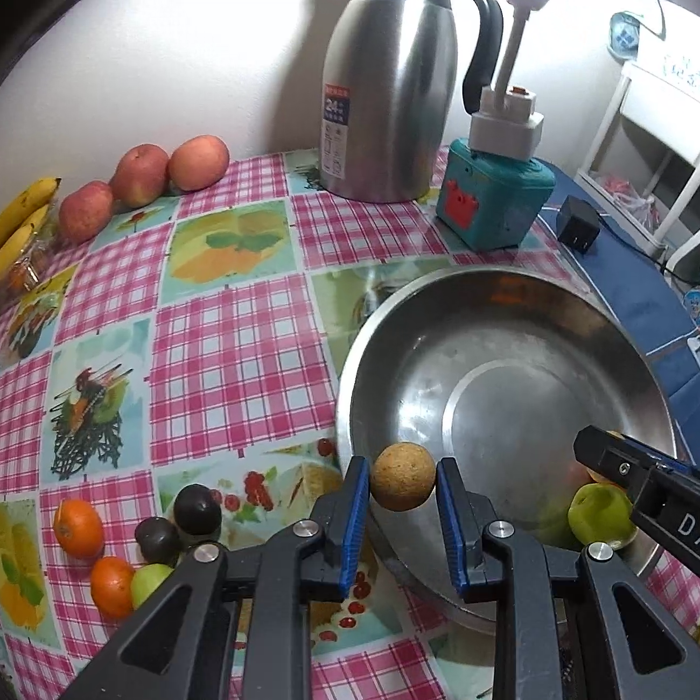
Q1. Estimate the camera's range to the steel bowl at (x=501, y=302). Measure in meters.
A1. approx. 0.222 meters

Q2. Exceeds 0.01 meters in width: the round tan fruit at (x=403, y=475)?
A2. yes

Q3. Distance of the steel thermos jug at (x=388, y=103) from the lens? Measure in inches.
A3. approx. 8.0 inches

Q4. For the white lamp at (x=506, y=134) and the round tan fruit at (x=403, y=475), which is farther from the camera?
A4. the white lamp

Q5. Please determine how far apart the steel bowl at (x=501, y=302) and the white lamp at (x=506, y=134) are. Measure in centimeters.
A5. approx. 12.7 centimeters

